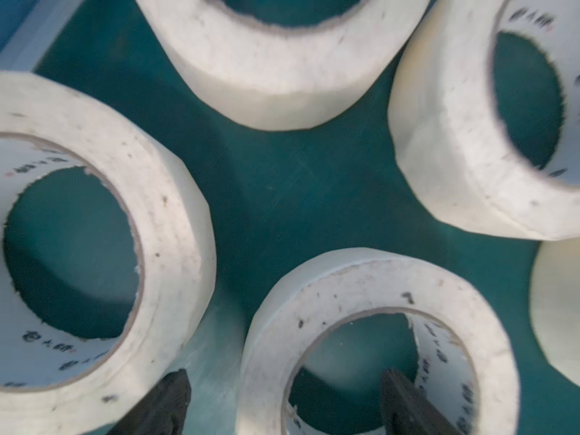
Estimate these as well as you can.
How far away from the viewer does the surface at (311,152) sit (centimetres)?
around 11.9 cm
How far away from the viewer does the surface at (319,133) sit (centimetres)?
around 11.9 cm
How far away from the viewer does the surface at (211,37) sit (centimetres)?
around 8.4 cm
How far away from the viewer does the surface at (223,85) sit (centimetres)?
around 9.0 cm
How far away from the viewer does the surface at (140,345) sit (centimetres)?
around 8.4 cm
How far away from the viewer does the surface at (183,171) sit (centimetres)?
around 10.2 cm
